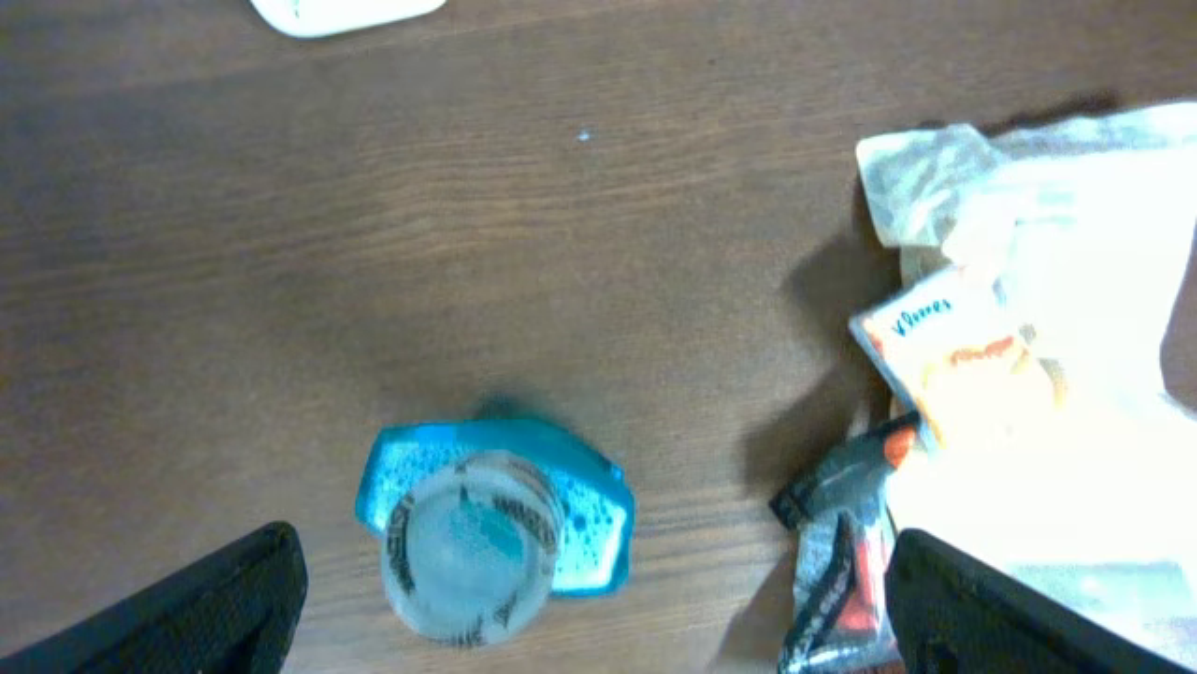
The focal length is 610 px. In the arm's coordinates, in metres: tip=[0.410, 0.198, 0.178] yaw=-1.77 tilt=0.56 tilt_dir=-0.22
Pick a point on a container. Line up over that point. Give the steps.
Container: at (490, 528)
Where the gripper would land: (589, 509)
Error right in the picture ≈ -0.017 m
Error up in the picture ≈ 0.003 m
Picture right, in the arm's axes = (cos(yaw), sin(yaw)) = (cos(-1.77), sin(-1.77)) = (-0.198, -0.980)
Picture up, in the arm's axes = (-sin(yaw), cos(yaw)) = (0.980, -0.198)
Move = error right × picture right + error up × picture up = -0.017 × (-0.198, -0.980) + 0.003 × (0.980, -0.198) = (0.006, 0.016) m
Goal = tip + move = (0.410, 0.198) + (0.006, 0.016) = (0.416, 0.214) m
Length of the move = √(0.006² + 0.016²) = 0.017 m
Already lined up (within 0.02 m)? 0.017 < 0.02, so yes
